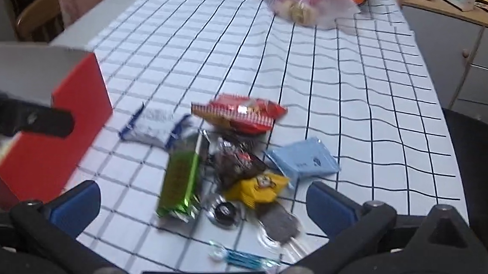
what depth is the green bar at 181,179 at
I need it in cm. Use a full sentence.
In camera coordinates, the green bar at 181,179 has a depth of 33 centimeters.
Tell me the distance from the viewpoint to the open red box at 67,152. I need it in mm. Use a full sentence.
The open red box at 67,152 sits 362 millimeters from the camera.
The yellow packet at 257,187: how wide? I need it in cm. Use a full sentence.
The real width of the yellow packet at 257,187 is roughly 3 centimeters.
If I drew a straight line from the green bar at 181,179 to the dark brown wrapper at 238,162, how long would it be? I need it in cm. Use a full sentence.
The vector from the green bar at 181,179 to the dark brown wrapper at 238,162 has a length of 6 centimeters.
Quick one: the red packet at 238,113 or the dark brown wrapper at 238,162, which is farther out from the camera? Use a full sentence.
Between the red packet at 238,113 and the dark brown wrapper at 238,162, the one that lies farther from the camera is the red packet.
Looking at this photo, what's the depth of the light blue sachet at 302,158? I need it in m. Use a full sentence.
The distance from the camera to the light blue sachet at 302,158 is 0.35 meters.
